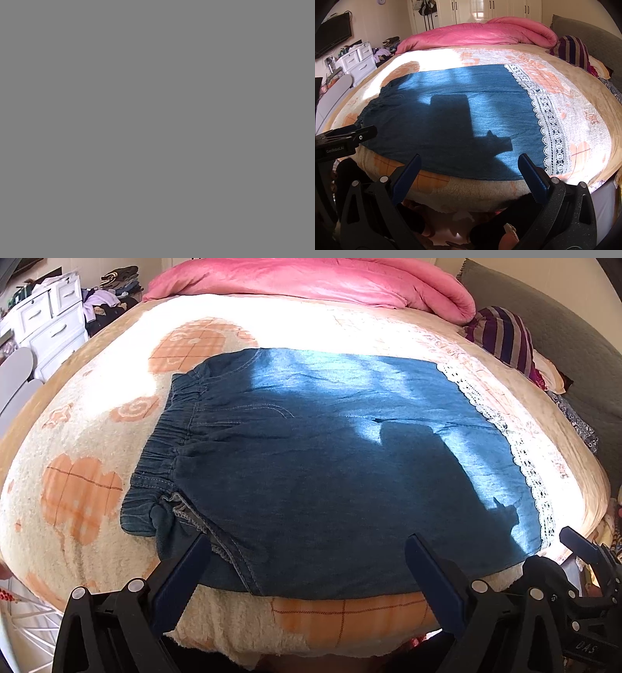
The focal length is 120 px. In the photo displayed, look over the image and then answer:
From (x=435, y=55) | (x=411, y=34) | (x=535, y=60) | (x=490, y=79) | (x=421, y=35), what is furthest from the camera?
(x=411, y=34)

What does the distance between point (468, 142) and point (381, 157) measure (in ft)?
0.611

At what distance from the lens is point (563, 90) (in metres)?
0.292

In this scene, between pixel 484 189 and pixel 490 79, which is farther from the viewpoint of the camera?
pixel 490 79

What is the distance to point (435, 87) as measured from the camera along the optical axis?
1.004 ft

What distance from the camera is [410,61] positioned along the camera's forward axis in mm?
564

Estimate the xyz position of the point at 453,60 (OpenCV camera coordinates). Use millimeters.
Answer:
(-71, -289, 490)

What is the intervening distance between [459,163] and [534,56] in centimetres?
72.6

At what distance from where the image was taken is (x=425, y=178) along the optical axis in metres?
0.168

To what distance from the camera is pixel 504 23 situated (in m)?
0.848

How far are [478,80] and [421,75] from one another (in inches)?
7.78

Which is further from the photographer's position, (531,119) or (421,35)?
(421,35)

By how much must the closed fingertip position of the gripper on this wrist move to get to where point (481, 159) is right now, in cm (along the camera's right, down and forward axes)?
(1.8, 2.0, 4.4)

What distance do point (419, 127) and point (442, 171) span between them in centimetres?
10.1

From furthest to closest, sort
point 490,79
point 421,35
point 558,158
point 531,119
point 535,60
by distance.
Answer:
point 421,35 > point 535,60 > point 490,79 > point 531,119 > point 558,158

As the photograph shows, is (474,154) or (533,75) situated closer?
(474,154)

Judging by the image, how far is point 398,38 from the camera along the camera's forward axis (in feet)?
5.252

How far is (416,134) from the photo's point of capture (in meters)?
0.208

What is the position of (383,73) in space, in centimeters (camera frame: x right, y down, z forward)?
(-50.0, -28.9, 51.5)

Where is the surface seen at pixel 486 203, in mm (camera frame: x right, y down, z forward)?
(30, 130, 157)

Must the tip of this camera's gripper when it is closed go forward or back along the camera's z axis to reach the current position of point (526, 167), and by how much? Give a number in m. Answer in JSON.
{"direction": "back", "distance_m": 0.040}

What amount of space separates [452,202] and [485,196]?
56 mm

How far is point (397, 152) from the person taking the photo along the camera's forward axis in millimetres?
185

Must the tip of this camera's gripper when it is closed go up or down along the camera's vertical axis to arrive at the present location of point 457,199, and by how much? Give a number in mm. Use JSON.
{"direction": "down", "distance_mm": 84}

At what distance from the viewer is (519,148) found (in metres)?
0.176

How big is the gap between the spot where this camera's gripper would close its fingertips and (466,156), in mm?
50

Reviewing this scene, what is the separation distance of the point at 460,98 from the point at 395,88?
0.232 metres
